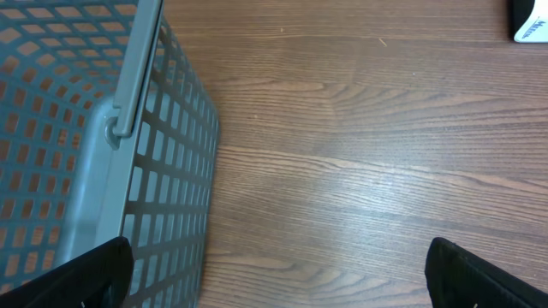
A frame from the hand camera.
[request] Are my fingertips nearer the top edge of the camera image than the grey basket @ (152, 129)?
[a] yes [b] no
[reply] b
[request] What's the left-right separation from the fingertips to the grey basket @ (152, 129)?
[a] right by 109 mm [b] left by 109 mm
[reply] b
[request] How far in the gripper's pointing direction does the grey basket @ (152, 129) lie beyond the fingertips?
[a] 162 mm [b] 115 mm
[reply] a
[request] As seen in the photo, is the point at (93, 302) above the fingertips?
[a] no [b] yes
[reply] a
